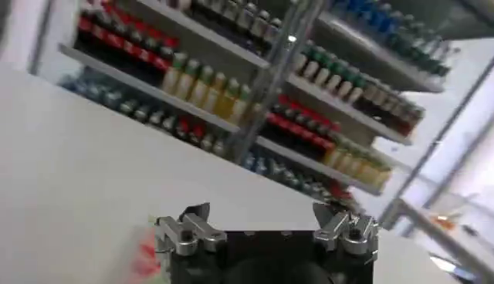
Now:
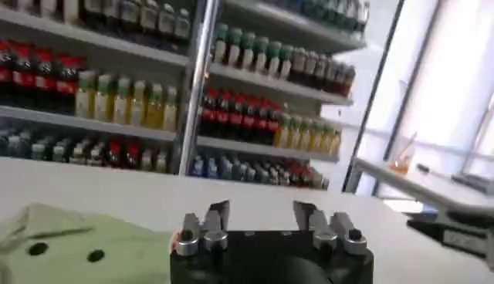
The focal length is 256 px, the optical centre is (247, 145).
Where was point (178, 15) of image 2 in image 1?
[271, 23]
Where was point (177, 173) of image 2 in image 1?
[230, 160]
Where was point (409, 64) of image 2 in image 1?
[484, 118]
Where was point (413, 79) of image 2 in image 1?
[483, 134]
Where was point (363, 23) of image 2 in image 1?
[447, 69]
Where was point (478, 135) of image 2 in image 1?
out of view
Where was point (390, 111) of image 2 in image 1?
[447, 161]
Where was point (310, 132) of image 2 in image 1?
[361, 160]
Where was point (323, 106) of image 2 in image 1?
[379, 138]
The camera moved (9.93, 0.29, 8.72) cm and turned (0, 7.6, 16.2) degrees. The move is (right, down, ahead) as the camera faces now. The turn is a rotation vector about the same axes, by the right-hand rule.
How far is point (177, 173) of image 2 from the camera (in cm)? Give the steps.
Same point in image 1: (230, 160)
Lens distortion: small
Corrected for the turn = (230, 160) rotated by (0, -7.6, -16.2) degrees = (201, 169)
Shift in x = 201 − 177 = 24 px
Pixels from centre = 201 − 247 = -46 px
Depth = (focal length × move right − pixels from centre × move ahead) ÷ shift = (256 × 9.93 − (-46) × 8.72) ÷ 24 = (2542.08 − (-401.12)) ÷ 24 = 2943.2 ÷ 24 = 122.6 cm
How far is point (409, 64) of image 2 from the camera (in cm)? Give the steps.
Same point in image 1: (484, 118)
Lens distortion: small
Corrected for the turn = (484, 118) rotated by (0, -7.6, -16.2) degrees = (413, 67)
Shift in x = 413 − 409 = 4 px, too small to triangulate
Depth ≈ 263.5 cm
